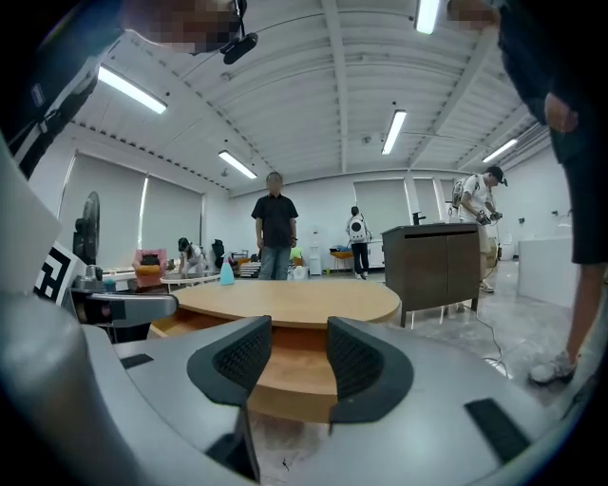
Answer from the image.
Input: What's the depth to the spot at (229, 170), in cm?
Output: 318.2 cm
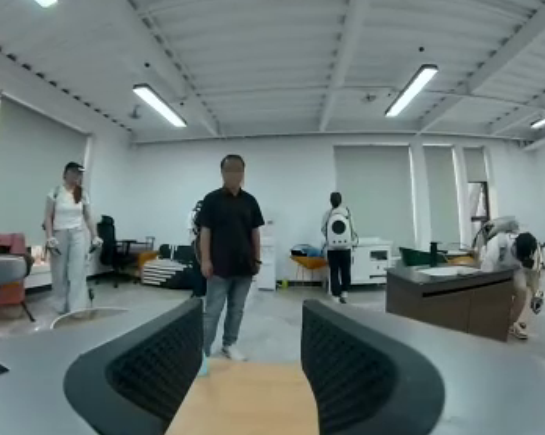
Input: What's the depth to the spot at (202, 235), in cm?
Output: 168.4 cm
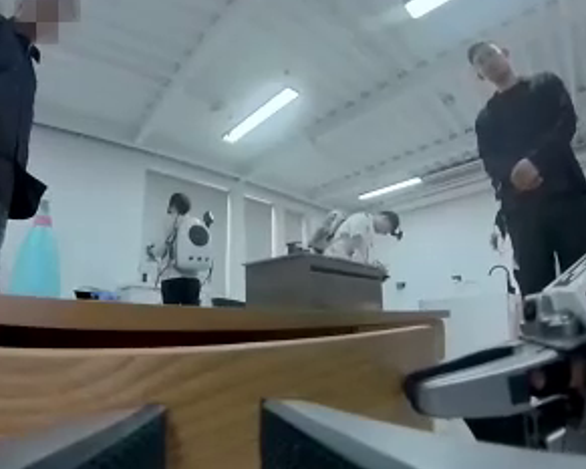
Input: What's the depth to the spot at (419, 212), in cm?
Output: 597.1 cm
